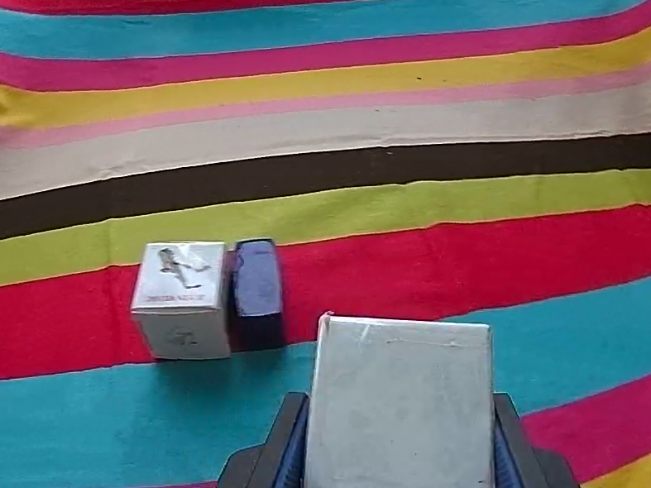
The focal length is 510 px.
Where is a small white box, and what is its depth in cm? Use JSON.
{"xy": [179, 294], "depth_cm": 20.6}
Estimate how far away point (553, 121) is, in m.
0.42
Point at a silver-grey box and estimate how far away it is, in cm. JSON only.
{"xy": [400, 429], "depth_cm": 10.1}
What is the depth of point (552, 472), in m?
0.09
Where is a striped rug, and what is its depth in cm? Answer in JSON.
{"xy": [552, 141], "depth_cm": 39.7}
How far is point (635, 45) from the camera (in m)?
0.47
